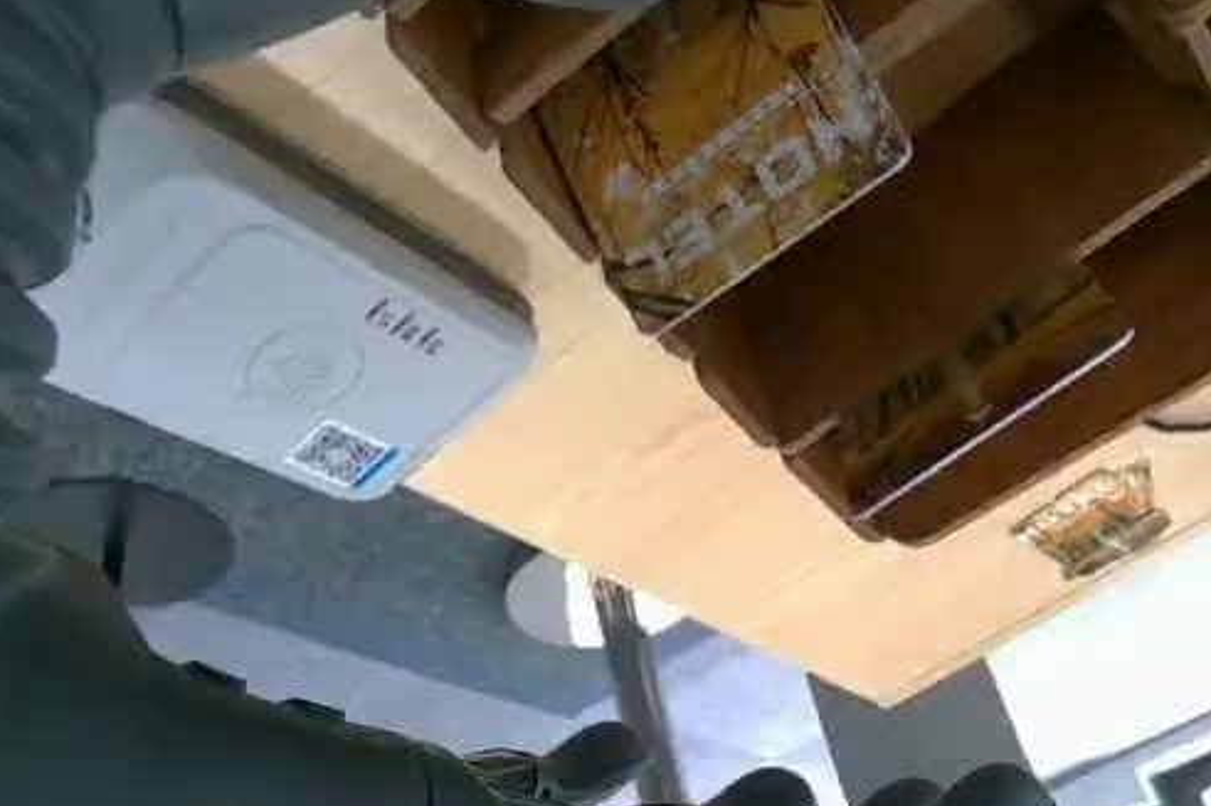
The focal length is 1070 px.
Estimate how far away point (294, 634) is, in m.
1.642
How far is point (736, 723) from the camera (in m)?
2.257
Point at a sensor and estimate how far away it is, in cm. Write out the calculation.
Pixel: (287, 333)
Endpoints: (95, 219), (450, 437)
Size in pixels = sqrt((450 - 95)^2 + (437 - 219)^2) = 417 px
True size ≈ 10.6 cm
Depth = focal length * true size / size in pixels = 1070 * 10.6 / 417 = 27.2 cm
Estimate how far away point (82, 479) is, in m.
1.270
